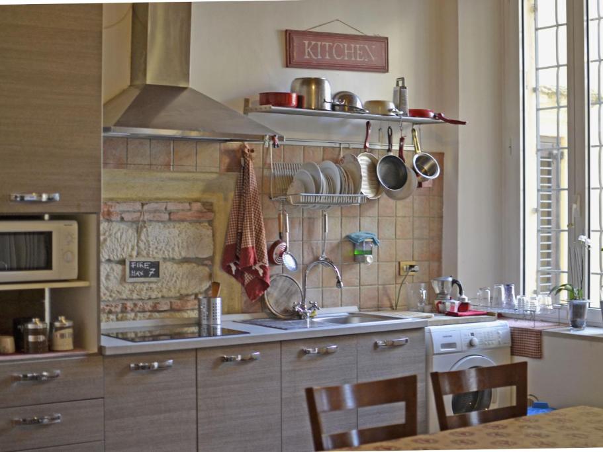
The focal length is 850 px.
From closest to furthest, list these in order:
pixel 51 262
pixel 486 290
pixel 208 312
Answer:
pixel 51 262 → pixel 208 312 → pixel 486 290

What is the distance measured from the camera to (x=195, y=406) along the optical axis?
347cm

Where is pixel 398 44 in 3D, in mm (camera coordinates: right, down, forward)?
(546, -1018, 4786)

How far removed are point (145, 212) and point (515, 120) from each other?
7.31 feet

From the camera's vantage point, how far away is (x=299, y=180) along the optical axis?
169 inches

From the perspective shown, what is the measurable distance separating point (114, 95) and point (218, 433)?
1.59m

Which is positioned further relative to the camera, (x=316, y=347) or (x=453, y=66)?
(x=453, y=66)

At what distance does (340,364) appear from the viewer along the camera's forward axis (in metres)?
3.90

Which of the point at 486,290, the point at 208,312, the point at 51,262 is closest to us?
the point at 51,262

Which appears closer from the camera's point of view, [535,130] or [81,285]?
[81,285]

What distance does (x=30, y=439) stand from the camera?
3139 mm

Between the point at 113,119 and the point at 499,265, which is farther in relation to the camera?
the point at 499,265

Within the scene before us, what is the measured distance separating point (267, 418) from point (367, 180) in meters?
1.47

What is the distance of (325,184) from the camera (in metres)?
4.29

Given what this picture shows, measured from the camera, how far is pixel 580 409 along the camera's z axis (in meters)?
2.74

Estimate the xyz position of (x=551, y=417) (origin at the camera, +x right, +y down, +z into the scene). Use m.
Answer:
(0.76, 0.59, 2.60)

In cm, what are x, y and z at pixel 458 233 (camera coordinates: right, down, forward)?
(89, 5, 486)

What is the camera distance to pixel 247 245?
13.3ft

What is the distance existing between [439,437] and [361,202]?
210 cm

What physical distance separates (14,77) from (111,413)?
1.33 meters

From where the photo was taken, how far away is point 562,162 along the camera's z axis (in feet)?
15.4

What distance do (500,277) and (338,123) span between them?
1352 mm

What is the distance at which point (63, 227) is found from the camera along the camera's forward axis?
11.1 ft
